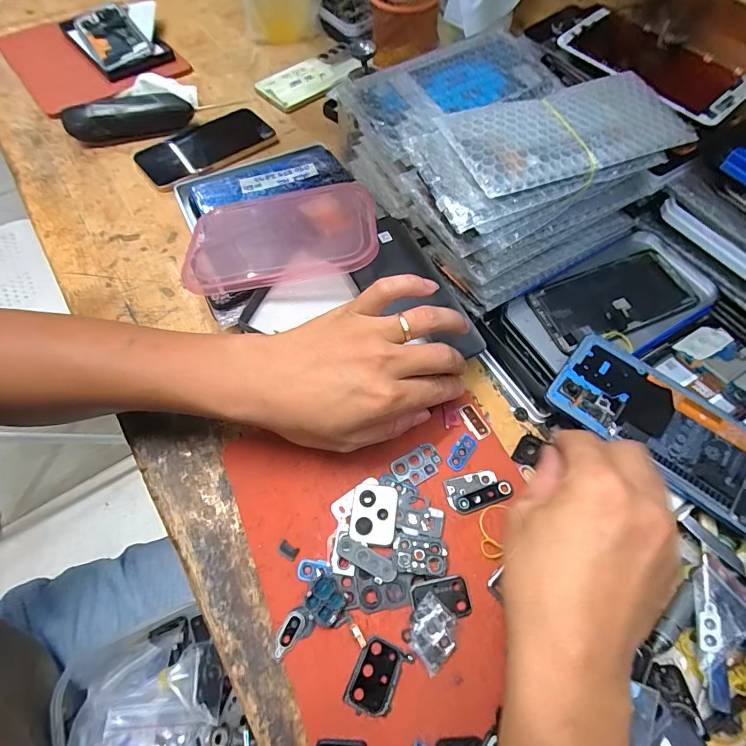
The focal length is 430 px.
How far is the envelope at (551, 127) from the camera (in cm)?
29.8
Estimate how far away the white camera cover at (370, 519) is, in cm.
30.4
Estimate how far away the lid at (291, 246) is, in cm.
39.2
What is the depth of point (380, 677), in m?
0.257
